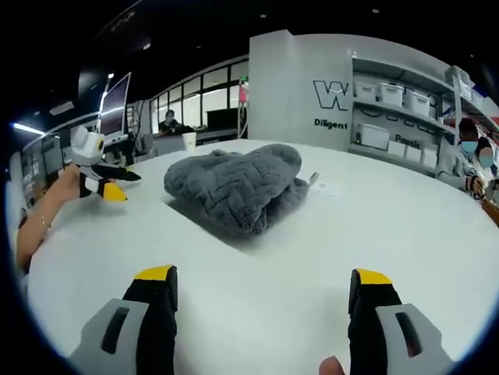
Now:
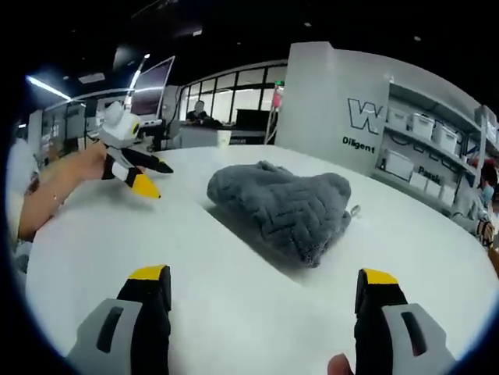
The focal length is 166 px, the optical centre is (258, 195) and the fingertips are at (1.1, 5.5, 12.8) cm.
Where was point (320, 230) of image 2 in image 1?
[256, 195]
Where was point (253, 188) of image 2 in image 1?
[198, 173]
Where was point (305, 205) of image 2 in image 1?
[240, 176]
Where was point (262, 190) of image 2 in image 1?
[207, 173]
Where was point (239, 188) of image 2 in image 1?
[186, 175]
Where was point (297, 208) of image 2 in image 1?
[232, 180]
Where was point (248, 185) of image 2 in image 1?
[193, 171]
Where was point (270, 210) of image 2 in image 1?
[210, 187]
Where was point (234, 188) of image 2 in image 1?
[182, 176]
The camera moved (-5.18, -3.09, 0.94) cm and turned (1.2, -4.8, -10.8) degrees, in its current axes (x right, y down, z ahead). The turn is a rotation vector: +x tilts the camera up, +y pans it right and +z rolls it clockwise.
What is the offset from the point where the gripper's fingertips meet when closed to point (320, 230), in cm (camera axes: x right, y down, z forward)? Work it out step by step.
Match in image 1: (256, 195)
Lens distortion: too large to triangulate
Estimated depth ≈ 15.5 cm
Right of the camera ≈ 6.2 cm
Down from the camera ≈ 3.5 cm
From the fingertips = (right, down, depth) - fingertips = (6.2, 3.5, 15.5) - (1.1, 5.5, 12.8) = (5.1, -2.0, 2.7) cm
If I closed now, would that point be between the fingertips? no
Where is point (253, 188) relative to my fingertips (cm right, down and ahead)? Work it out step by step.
Match in image 1: (198, 173)
Lens distortion: too large to triangulate
Estimated depth ≈ 21.4 cm
Right of the camera = (x - centre x) * depth / focal length = (253 - 258) * 21.4 / 166 = -0.6 cm
Down from the camera = (y - centre y) * depth / focal length = (188 - 195) * 21.4 / 166 = -0.9 cm
From the fingertips = (right, down, depth) - fingertips = (-0.6, -0.9, 21.4) - (1.1, 5.5, 12.8) = (-1.7, -6.4, 8.6) cm
If I closed now, would that point be between the fingertips? no
